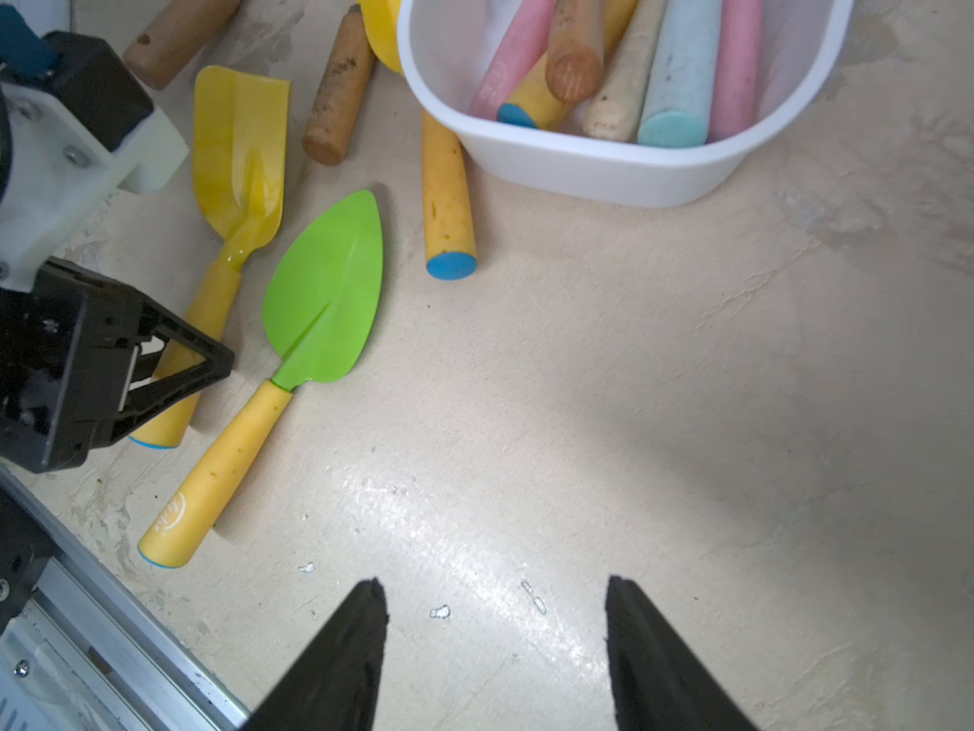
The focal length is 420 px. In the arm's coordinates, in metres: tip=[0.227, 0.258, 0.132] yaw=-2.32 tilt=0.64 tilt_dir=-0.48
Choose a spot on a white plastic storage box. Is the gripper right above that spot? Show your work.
White plastic storage box: pixel (448, 35)
Spot straight below the gripper: (541, 515)
Gap right in the image ~ -0.038 m
Gap up in the image ~ 0.212 m
Image right, in the arm's axes = (cos(yaw), sin(yaw)) = (cos(-2.32), sin(-2.32)) = (-0.681, -0.732)
Image up, in the arm's axes = (-sin(yaw), cos(yaw)) = (0.732, -0.681)
Move = gap right * image right + gap up * image up = -0.038 * (-0.681, -0.732) + 0.212 * (0.732, -0.681) = (0.181, -0.117) m
Goal = tip + move = (0.227, 0.258) + (0.181, -0.117) = (0.408, 0.141) m
Length of the move = sqrt(0.181**2 + (-0.117)**2) = 0.216 m
Lined up (within 0.02 m)? 0.216 >= 0.02, so no
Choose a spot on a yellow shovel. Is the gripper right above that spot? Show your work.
Yellow shovel: pixel (241, 104)
Spot straight below the gripper: (541, 515)
Gap right in the image ~ -0.169 m
Gap up in the image ~ 0.213 m
Image right, in the arm's axes = (cos(yaw), sin(yaw)) = (cos(-2.32), sin(-2.32)) = (-0.681, -0.732)
Image up, in the arm's axes = (-sin(yaw), cos(yaw)) = (0.732, -0.681)
Move = gap right * image right + gap up * image up = -0.169 * (-0.681, -0.732) + 0.213 * (0.732, -0.681) = (0.271, -0.021) m
Goal = tip + move = (0.227, 0.258) + (0.271, -0.021) = (0.498, 0.237) m
Length of the move = sqrt(0.271**2 + (-0.021)**2) = 0.272 m
Lined up (within 0.02 m)? 0.272 >= 0.02, so no
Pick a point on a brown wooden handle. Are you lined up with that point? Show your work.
Brown wooden handle: pixel (178, 32)
Spot straight below the gripper: (541, 515)
Gap right in the image ~ -0.217 m
Gap up in the image ~ 0.264 m
Image right, in the arm's axes = (cos(yaw), sin(yaw)) = (cos(-2.32), sin(-2.32)) = (-0.681, -0.732)
Image up, in the arm's axes = (-sin(yaw), cos(yaw)) = (0.732, -0.681)
Move = gap right * image right + gap up * image up = -0.217 * (-0.681, -0.732) + 0.264 * (0.732, -0.681) = (0.341, -0.021) m
Goal = tip + move = (0.227, 0.258) + (0.341, -0.021) = (0.568, 0.237) m
Length of the move = sqrt(0.341**2 + (-0.021)**2) = 0.342 m
Lined up (within 0.02 m)? 0.342 >= 0.02, so no
